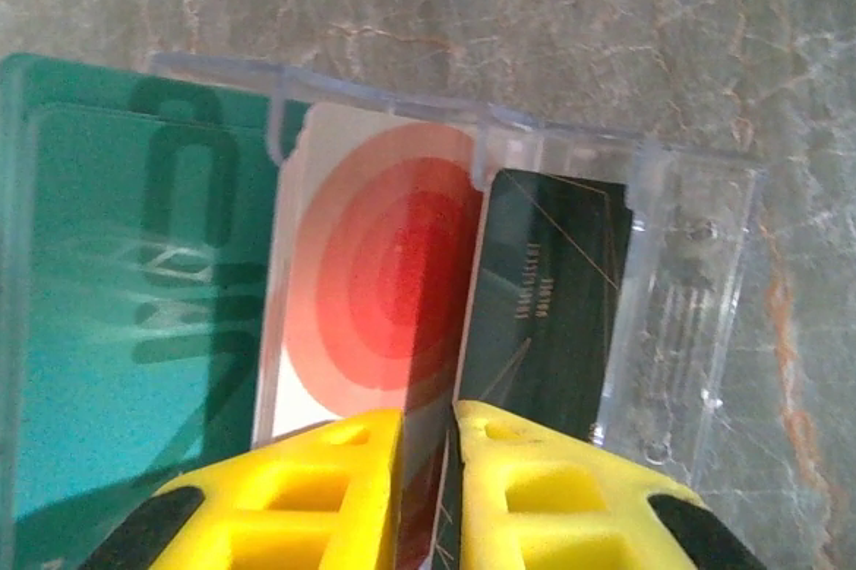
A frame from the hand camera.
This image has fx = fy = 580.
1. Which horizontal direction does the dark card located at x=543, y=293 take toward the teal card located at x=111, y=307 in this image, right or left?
left
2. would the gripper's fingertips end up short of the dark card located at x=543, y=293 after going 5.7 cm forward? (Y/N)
N
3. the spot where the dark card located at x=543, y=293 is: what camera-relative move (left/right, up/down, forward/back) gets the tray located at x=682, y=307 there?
left 4.7 cm / up 0.9 cm / back 4.3 cm
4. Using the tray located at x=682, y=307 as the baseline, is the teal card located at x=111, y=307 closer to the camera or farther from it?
closer
